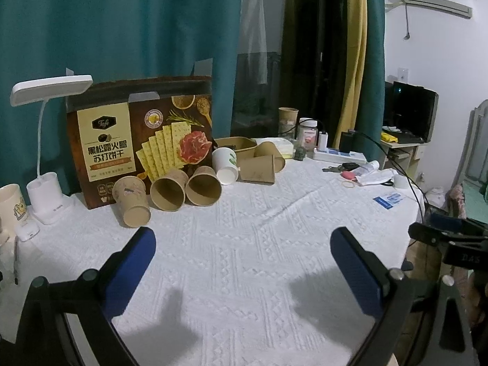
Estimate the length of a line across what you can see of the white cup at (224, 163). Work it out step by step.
Physical size ≈ 10.1 cm
Edges: (222, 147), (228, 184)
Size in the image = √((228 - 222)² + (184 - 147)²) = 37 px
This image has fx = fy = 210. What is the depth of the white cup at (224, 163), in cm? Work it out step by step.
Distance = focal length · physical size / size in the image = 210 · 10.1 / 37 = 57.3 cm
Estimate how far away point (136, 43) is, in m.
0.427
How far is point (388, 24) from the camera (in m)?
1.458
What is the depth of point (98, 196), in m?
0.392
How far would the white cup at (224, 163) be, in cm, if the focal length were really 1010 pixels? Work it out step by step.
Distance = focal length · physical size / size in the image = 1010 · 10.1 / 37 = 275.7 cm
